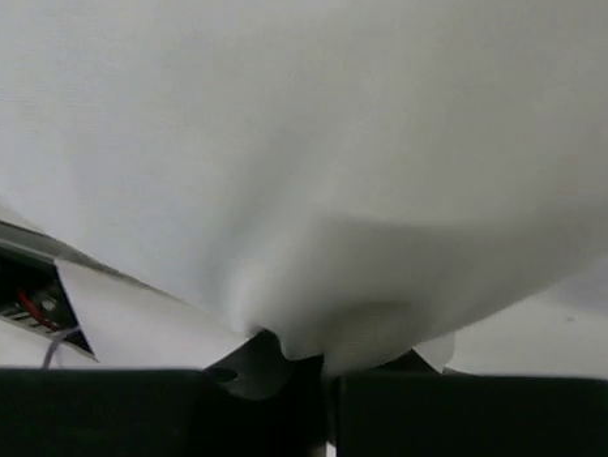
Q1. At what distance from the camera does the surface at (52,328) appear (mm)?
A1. 561mm.

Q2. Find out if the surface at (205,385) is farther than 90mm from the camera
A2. Nope.

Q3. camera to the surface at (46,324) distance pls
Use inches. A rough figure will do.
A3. 22in.

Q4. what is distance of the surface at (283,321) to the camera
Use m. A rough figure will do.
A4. 0.10m.

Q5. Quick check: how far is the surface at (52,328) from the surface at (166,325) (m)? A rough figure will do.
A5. 0.19m.

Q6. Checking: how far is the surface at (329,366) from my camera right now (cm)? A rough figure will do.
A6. 8cm.

